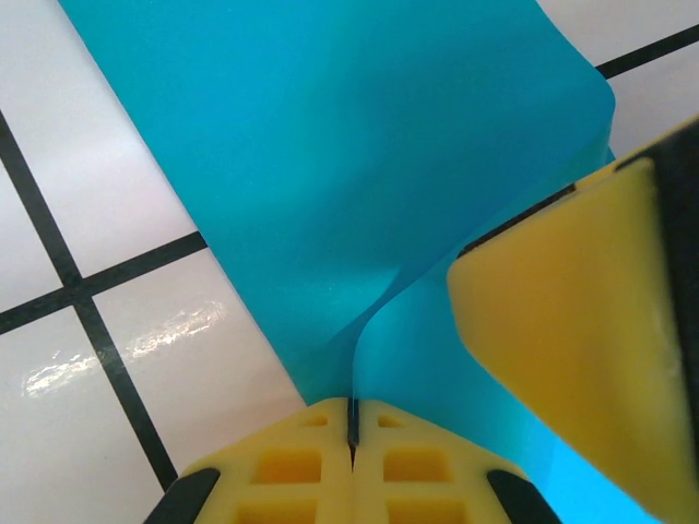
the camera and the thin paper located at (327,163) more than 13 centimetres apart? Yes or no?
no
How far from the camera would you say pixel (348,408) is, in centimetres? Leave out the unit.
8.4
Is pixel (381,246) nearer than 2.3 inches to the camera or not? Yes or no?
no
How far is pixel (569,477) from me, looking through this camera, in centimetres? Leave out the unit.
10.1
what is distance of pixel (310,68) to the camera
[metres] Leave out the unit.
0.094
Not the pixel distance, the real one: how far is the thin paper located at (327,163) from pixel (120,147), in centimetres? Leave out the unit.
4.3
